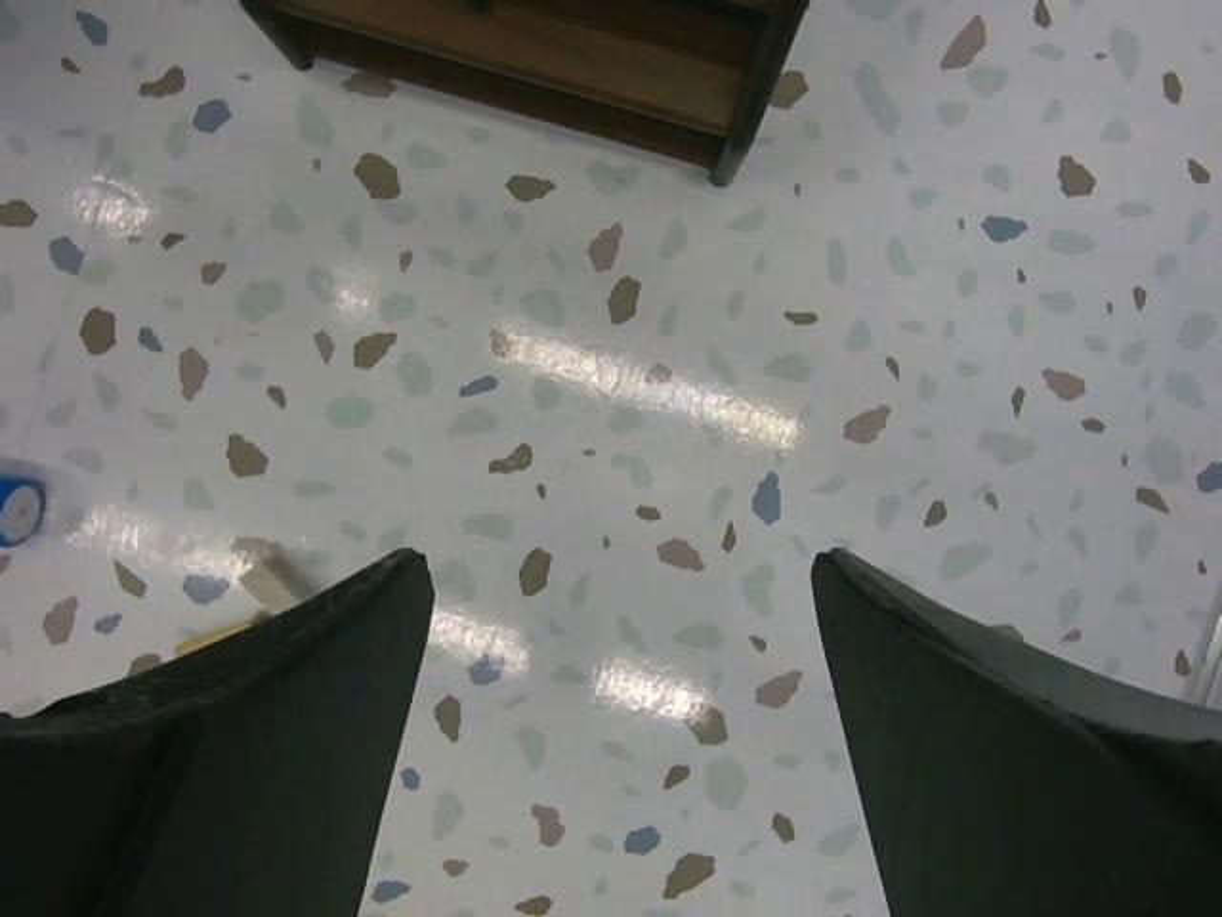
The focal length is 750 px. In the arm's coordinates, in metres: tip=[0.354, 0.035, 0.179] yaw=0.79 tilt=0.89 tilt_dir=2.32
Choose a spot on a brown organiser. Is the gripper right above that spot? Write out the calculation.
Brown organiser: pixel (673, 77)
Spot straight below the gripper: (602, 517)
Gap right in the picture ≈ 0.024 m
Gap up in the picture ≈ 0.160 m
Picture right, in the arm's axes = (cos(yaw), sin(yaw)) = (cos(0.79), sin(0.79)) = (0.704, 0.710)
Picture up, in the arm's axes = (-sin(yaw), cos(yaw)) = (-0.710, 0.704)
Move = gap right × picture right + gap up × picture up = 0.024 × (0.704, 0.710) + 0.160 × (-0.710, 0.704) = (-0.097, 0.130) m
Goal = tip + move = (0.354, 0.035) + (-0.097, 0.130) = (0.257, 0.165) m
Distance to move = √((-0.097)² + 0.130²) = 0.162 m
Lined up (within 0.02 m)? 0.162 ≥ 0.02, so no
